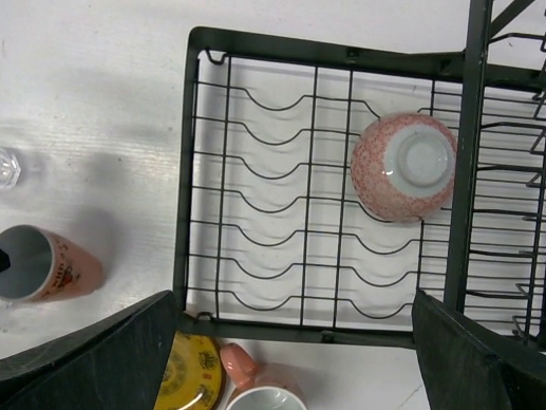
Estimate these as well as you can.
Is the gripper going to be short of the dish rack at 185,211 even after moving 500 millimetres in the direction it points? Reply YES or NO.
NO
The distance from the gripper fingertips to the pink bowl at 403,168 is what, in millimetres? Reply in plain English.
Distance from the fingertips to the pink bowl at 403,168: 278 millimetres.
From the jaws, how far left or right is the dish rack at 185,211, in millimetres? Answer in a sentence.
Measured sideways from the fingers, the position of the dish rack at 185,211 is 119 millimetres to the left.
